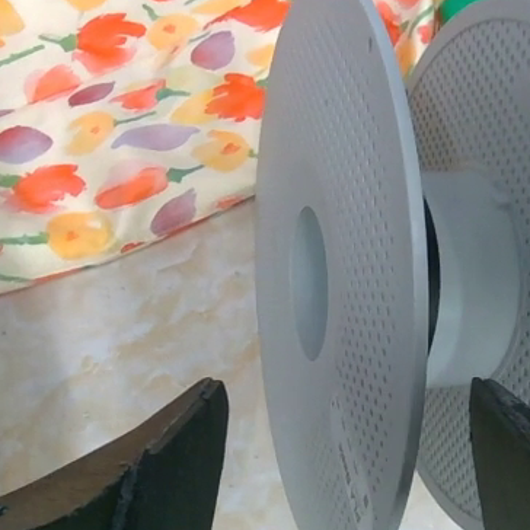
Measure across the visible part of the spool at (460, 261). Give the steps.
Actual size ~ 17.8 cm
Edge pixels: (460, 13), (460, 524)
Size in pixels = 524 - 13 = 511 px
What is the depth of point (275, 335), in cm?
24.5
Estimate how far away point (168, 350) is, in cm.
31.7
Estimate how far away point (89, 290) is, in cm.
31.6
